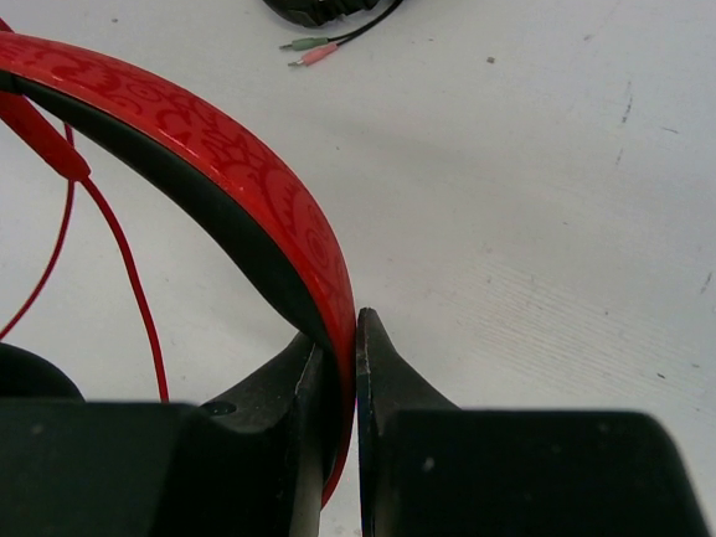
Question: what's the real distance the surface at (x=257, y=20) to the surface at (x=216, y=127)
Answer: 43 cm.

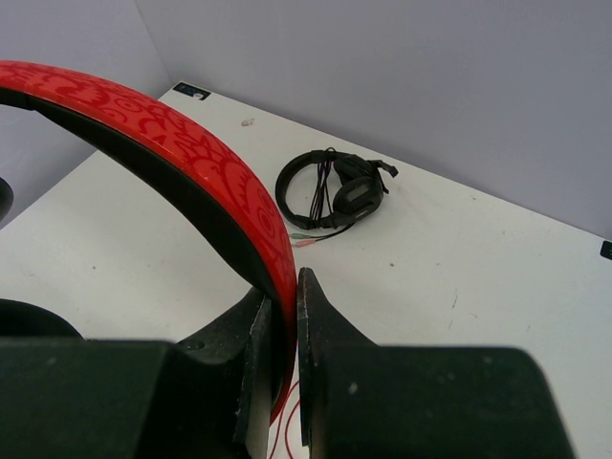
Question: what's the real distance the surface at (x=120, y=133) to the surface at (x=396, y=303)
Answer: 54 cm.

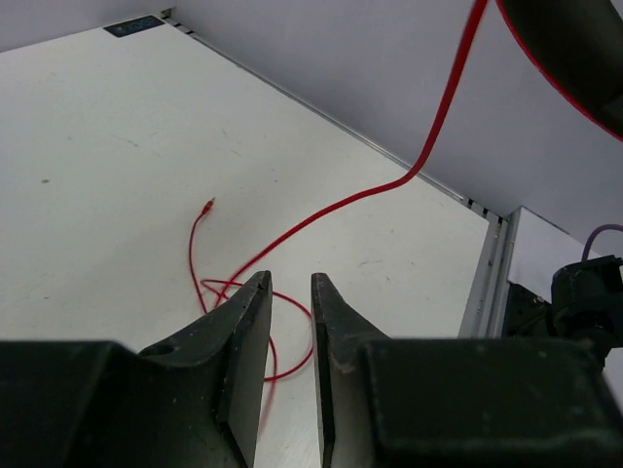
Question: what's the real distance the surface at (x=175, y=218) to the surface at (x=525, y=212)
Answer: 58 cm.

